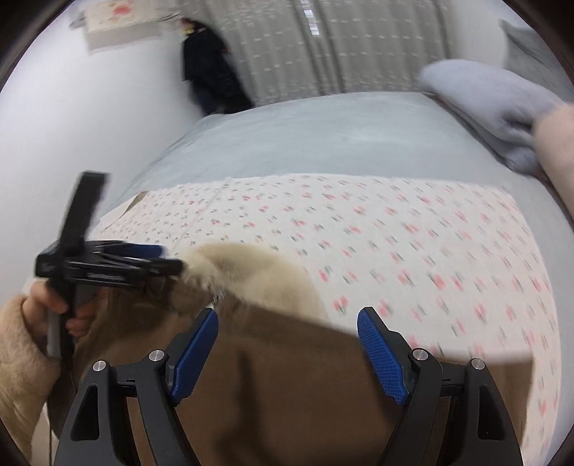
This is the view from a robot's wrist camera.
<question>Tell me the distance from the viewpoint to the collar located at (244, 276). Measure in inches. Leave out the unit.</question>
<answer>9.8</answer>
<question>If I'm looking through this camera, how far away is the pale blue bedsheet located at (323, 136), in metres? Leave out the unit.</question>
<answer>0.575</answer>
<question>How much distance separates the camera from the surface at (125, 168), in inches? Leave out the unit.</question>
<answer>50.9</answer>
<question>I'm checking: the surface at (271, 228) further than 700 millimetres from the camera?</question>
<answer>No</answer>
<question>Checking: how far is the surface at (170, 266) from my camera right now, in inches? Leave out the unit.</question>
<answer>8.5</answer>
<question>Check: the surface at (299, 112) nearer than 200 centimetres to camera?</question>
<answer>Yes</answer>
